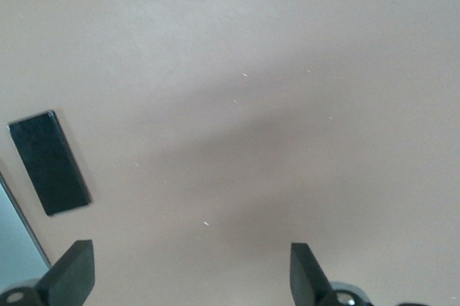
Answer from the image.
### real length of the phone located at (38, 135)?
About 156 mm.

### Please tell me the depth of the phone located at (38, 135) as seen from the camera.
About 500 mm.

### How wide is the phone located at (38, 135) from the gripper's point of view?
About 77 mm.

